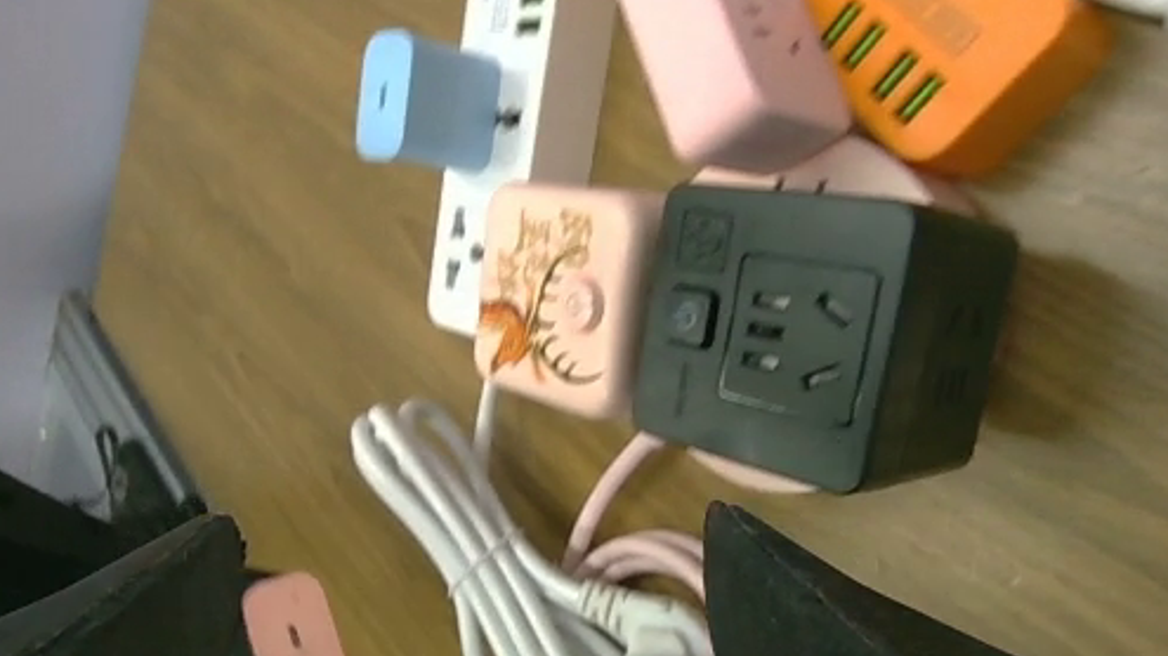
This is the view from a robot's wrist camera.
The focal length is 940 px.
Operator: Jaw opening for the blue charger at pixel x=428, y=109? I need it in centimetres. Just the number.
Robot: 4.9
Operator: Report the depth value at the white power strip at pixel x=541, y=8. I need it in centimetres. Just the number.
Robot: 31.8
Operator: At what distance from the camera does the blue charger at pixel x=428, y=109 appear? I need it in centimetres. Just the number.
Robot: 31.7
